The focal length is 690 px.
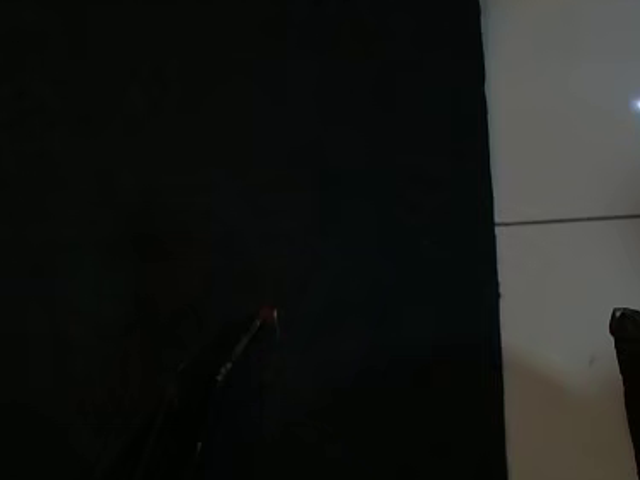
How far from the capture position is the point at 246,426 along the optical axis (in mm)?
94

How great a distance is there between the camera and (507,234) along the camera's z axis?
51.1 centimetres

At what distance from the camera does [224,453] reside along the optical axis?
8.4cm

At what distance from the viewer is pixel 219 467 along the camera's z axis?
8.2 cm
